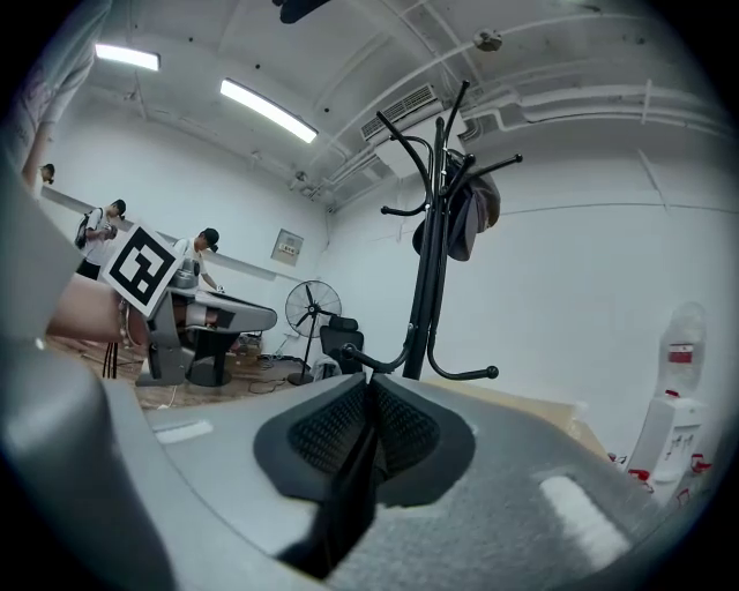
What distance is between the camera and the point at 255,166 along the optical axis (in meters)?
2.12

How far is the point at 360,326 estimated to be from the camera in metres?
1.99

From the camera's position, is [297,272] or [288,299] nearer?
[288,299]

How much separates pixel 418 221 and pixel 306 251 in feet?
6.46

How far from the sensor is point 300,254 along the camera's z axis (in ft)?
9.26

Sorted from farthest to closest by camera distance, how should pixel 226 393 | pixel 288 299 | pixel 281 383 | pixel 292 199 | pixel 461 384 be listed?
pixel 292 199, pixel 288 299, pixel 281 383, pixel 226 393, pixel 461 384

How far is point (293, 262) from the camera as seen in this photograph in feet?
9.04

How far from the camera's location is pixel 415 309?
29.7 centimetres

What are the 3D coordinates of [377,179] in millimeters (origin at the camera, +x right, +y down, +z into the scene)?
(95, -1657, 2361)

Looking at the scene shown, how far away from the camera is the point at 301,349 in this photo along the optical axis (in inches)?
106.49

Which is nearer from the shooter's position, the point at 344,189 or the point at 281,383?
the point at 281,383

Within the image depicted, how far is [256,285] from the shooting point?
7.863ft

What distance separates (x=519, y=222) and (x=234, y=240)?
328.3 cm

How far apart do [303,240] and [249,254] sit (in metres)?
0.91

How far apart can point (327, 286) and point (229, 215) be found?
1.80 meters

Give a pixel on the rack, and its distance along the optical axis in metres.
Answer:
(434, 267), 0.301 metres

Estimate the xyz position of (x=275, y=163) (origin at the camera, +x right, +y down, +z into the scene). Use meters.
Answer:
(-1.419, -1.887, 2.070)

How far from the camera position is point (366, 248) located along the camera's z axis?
2.27 meters
